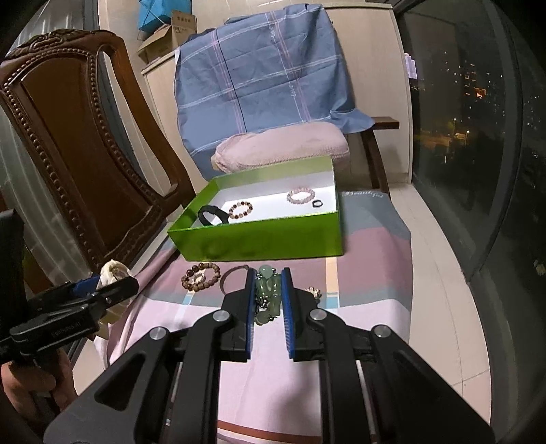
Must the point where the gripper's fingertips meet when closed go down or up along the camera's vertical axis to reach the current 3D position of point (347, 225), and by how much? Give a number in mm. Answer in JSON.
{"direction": "up", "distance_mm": 30}

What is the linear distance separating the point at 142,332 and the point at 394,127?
1.080 metres

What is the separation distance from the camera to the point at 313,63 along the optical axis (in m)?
0.801

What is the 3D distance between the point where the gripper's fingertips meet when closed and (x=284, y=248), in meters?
0.159

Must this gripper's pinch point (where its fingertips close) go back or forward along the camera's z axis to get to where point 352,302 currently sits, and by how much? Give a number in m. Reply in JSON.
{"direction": "forward", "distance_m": 0.084}

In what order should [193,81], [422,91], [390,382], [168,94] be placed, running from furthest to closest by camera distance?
[168,94]
[193,81]
[422,91]
[390,382]

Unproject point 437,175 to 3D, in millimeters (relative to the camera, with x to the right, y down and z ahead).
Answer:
(831, -232, 773)

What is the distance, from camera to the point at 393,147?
992 mm

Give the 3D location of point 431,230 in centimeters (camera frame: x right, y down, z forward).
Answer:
(76.0, 3.8, 77.1)

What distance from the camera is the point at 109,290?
131mm

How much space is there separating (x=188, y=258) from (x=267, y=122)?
0.860 m

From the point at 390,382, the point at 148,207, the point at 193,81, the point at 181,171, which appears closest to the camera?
the point at 390,382

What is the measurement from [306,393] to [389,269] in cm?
17.5

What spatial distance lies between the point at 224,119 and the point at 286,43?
0.527 metres

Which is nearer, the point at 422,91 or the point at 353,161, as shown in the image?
the point at 422,91

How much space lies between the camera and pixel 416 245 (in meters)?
0.740

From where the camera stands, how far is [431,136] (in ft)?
2.485

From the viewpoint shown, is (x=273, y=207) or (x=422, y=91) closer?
(x=273, y=207)

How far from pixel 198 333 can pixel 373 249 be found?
258mm

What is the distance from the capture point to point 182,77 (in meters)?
0.920

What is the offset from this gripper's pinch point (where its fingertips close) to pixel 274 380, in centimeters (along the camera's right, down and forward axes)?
(0.4, 12.0, 3.5)

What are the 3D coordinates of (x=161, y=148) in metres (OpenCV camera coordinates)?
(-0.240, -0.163, 0.403)

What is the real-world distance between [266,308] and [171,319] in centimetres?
22.3

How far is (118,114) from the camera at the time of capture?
0.948 meters

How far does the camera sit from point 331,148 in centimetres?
44.5

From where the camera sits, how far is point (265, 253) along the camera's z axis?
30.2cm

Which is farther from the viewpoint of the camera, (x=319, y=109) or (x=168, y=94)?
(x=168, y=94)
